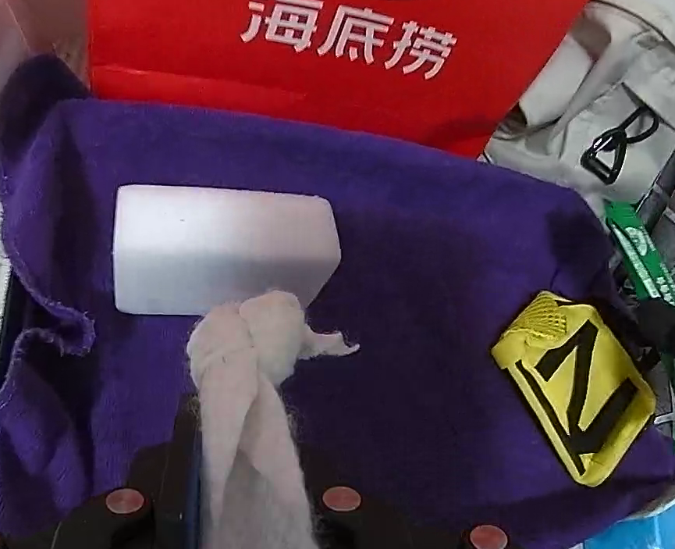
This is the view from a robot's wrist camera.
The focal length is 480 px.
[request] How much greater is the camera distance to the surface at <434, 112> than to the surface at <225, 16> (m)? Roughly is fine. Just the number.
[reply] 0.07
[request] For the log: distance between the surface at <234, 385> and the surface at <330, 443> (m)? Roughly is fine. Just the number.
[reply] 0.10
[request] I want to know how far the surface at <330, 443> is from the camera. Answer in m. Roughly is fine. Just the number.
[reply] 0.19
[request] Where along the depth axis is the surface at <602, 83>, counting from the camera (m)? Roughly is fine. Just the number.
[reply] 0.26
